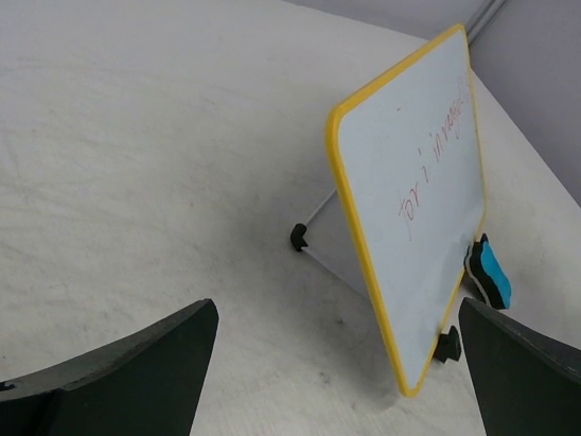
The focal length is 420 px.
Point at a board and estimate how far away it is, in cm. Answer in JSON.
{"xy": [404, 147], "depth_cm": 28.1}
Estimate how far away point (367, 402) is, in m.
0.31
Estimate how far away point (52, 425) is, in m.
0.07
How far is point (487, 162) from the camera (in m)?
0.63
